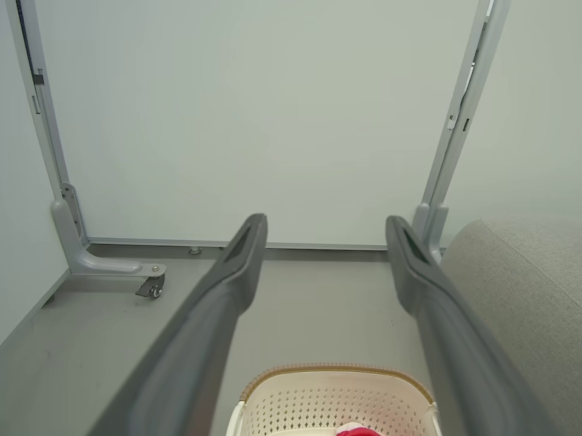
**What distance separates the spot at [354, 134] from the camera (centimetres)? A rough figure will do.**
Around 75 cm.

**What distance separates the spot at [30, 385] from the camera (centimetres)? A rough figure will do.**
Around 57 cm.

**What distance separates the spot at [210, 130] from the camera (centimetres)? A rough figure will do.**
Around 72 cm.

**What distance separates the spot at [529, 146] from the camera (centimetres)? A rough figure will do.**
Around 79 cm.

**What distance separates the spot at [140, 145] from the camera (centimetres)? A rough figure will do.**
Around 73 cm.

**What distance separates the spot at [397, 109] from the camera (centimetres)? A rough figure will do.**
Around 73 cm.

